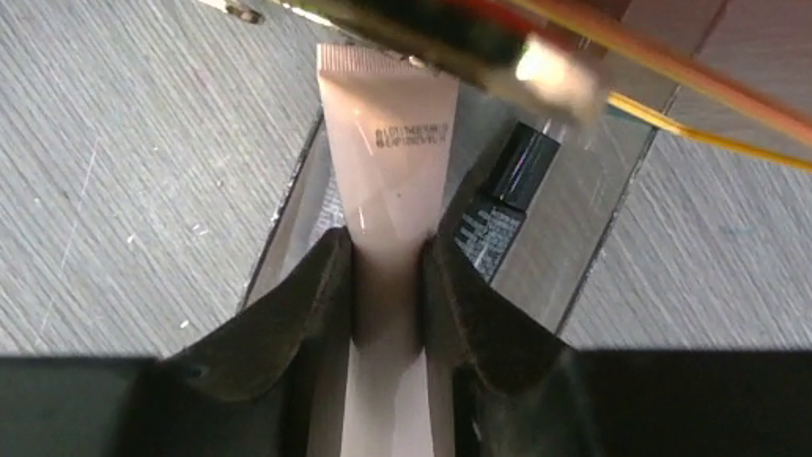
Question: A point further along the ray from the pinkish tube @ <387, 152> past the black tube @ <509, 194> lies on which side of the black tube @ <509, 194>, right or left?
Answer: right

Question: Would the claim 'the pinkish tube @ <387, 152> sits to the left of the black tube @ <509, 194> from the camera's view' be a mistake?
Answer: no

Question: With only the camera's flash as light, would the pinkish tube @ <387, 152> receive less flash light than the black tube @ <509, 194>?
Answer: no

